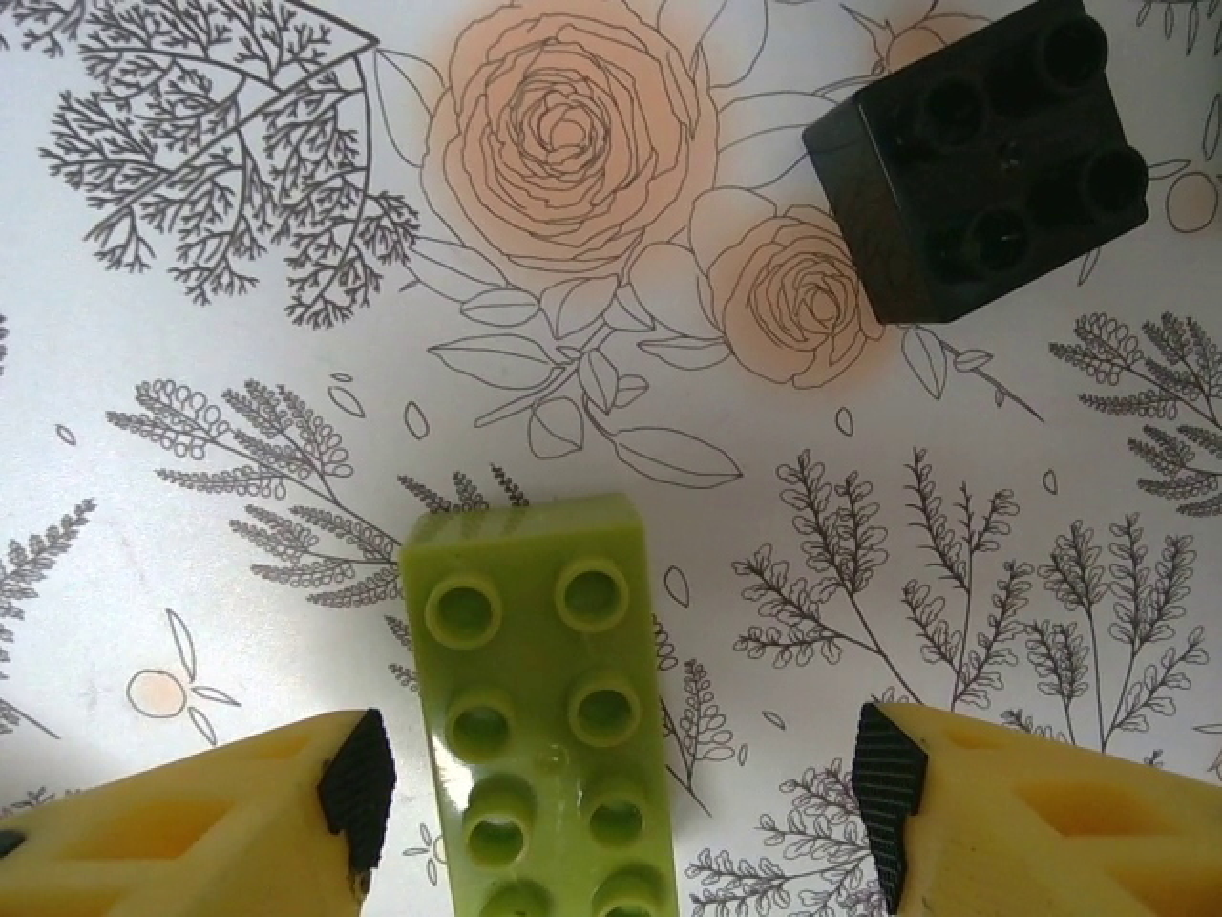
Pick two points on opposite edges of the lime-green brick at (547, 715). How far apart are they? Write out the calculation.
Physical size ~ 3.1 cm
Edge pixels: (426, 730), (660, 703)
Size in the image = sqrt((660 - 426)**2 + (730 - 703)**2) = 236 px
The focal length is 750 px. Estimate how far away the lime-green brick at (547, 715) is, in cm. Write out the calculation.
Distance from the camera = focal length * physical size / size in the image = 750 * 3.1 / 236 = 9.9 cm
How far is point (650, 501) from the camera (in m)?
0.116
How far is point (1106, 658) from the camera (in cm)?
13.0
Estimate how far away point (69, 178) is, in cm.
10.0
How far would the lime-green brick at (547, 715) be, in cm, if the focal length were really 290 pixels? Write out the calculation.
Distance from the camera = focal length * physical size / size in the image = 290 * 3.1 / 236 = 3.8 cm
